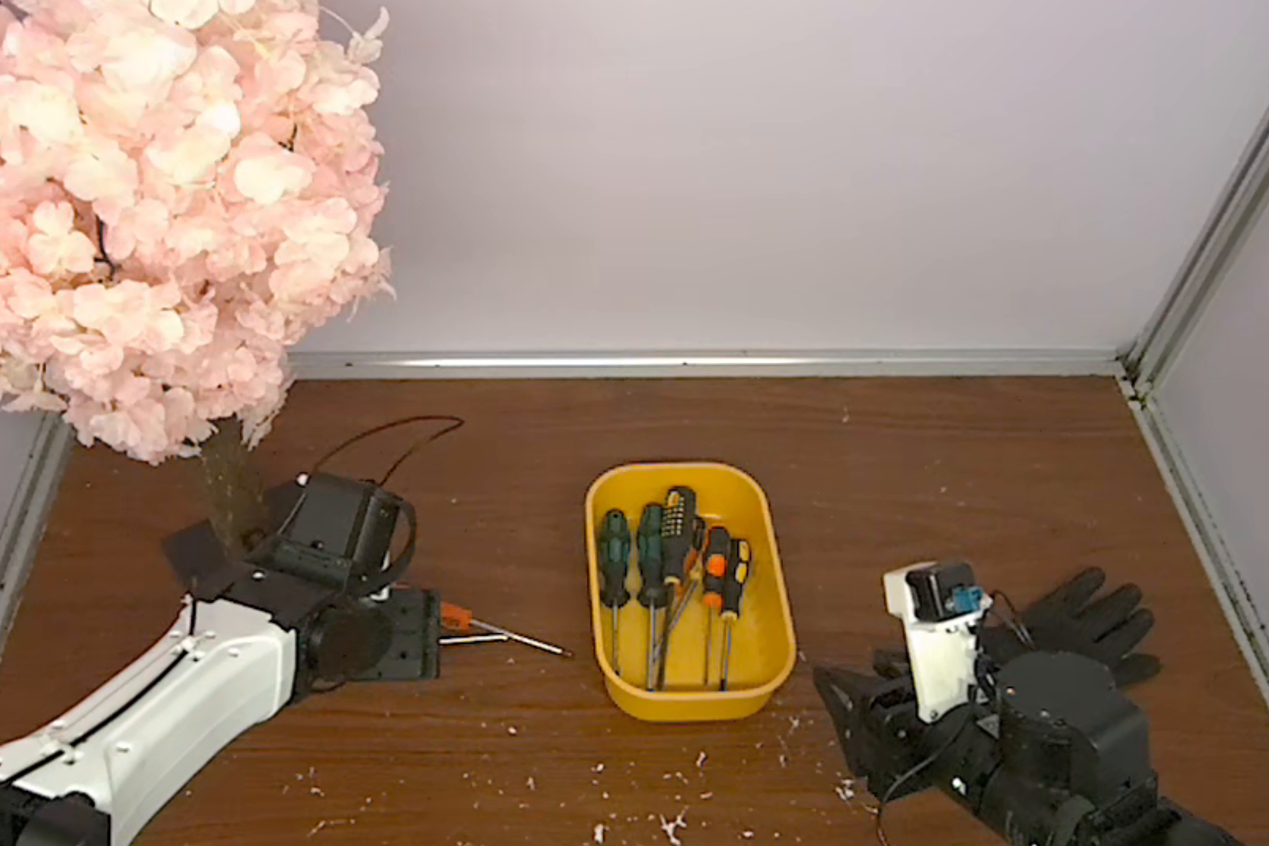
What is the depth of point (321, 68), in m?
0.602
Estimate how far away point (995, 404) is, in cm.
121.0
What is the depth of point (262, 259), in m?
0.695
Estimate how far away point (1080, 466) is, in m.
1.159
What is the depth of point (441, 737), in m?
0.961
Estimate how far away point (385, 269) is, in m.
0.732
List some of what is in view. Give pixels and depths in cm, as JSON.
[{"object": "black yellow grip screwdriver", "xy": [739, 553], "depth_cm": 104.1}, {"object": "yellow plastic storage box", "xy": [747, 666], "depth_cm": 99.5}, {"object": "pink artificial blossom tree", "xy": [103, 160], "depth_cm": 59.1}]
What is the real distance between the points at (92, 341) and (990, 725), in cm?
55.2
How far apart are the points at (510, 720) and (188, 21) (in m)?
0.624
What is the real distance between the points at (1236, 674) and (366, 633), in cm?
76.6
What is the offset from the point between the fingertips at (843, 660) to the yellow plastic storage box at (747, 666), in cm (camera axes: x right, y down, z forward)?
-2.8, 4.1, 20.9
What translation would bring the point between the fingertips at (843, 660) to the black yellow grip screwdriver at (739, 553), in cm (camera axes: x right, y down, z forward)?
-2.6, -5.4, 25.5
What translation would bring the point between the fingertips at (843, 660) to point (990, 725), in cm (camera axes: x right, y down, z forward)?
5.5, 1.8, -11.5
